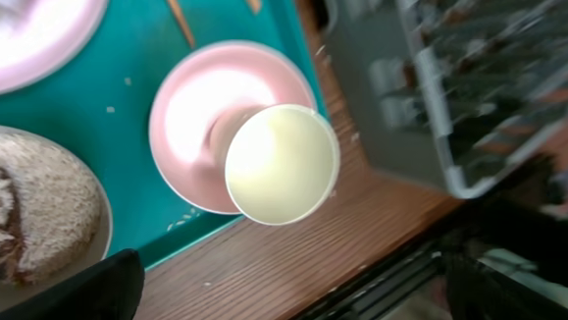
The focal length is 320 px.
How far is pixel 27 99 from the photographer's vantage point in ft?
0.685

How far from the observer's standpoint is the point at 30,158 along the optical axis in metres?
0.211

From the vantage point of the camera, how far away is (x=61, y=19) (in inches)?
7.72

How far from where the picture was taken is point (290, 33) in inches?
10.12

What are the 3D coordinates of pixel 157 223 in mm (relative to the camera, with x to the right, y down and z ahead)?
(-101, 51, 260)

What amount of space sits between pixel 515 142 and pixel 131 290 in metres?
0.325

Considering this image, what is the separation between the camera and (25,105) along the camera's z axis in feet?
0.686

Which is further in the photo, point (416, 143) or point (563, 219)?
point (563, 219)

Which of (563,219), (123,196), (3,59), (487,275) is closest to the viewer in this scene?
(487,275)

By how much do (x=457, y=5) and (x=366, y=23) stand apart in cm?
16.5

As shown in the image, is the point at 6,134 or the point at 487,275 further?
the point at 6,134

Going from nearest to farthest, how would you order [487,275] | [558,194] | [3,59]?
[487,275]
[3,59]
[558,194]

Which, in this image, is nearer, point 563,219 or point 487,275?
point 487,275

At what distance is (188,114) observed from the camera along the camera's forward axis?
227 millimetres

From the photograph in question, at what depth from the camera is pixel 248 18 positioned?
9.86 inches

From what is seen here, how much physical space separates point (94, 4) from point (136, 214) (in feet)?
0.490

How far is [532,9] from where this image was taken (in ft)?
0.991

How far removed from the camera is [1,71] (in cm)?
19.0

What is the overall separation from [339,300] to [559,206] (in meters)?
0.366

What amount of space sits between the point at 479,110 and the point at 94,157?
36.2cm

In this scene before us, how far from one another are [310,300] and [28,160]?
28.0 cm

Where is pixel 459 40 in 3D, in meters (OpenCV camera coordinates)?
(0.185, -0.126, 0.324)

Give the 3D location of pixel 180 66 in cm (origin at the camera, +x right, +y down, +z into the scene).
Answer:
(-6.3, -5.7, 19.4)
